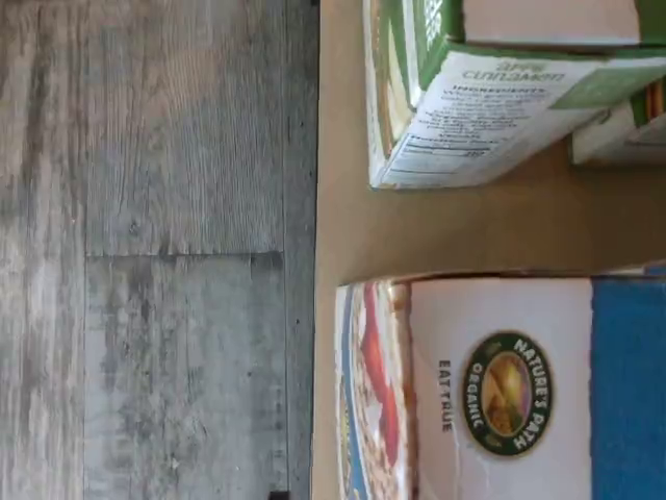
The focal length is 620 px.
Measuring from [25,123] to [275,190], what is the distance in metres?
0.176

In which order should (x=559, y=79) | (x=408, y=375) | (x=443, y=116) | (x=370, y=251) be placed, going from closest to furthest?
(x=408, y=375), (x=559, y=79), (x=443, y=116), (x=370, y=251)

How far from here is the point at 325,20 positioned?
0.356m

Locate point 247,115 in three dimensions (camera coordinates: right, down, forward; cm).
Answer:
(-6.5, -10.0, 43.3)

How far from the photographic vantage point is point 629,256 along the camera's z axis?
0.347 metres

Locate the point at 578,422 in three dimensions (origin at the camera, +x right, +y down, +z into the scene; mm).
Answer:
(55, 37, 147)

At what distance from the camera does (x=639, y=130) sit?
0.277m

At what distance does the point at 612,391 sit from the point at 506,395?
0.081ft

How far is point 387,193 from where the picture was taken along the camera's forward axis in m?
0.348

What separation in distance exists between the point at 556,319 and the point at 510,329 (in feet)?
0.036

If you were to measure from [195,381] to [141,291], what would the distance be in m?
0.071

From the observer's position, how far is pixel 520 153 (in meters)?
0.262

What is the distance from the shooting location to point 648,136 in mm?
284

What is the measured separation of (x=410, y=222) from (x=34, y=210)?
10.20 inches

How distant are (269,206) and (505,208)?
16.2 cm

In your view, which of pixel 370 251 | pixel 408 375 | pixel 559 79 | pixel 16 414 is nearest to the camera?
pixel 408 375

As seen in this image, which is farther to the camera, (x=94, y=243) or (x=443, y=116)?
(x=94, y=243)

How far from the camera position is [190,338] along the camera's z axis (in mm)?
423

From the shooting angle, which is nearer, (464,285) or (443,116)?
(464,285)

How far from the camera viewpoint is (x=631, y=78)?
169 millimetres

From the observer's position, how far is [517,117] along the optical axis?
0.199m

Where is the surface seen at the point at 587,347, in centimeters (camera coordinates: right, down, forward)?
(5.7, 2.0, 14.7)

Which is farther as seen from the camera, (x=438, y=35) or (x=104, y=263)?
(x=104, y=263)
